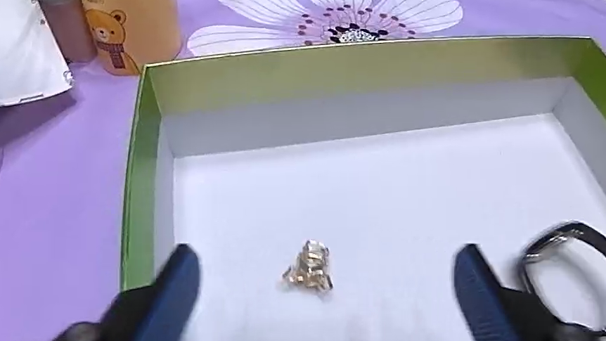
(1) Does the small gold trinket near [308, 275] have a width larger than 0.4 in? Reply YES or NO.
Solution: YES
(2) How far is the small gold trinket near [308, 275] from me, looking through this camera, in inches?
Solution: 7.6 in from the camera.
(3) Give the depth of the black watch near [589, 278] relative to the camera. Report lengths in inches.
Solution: That's 8.1 in.
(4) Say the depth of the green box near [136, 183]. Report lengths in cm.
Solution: Somewhere near 15.7 cm.
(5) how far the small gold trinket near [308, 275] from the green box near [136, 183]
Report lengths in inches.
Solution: Straight line: 3.4 in.
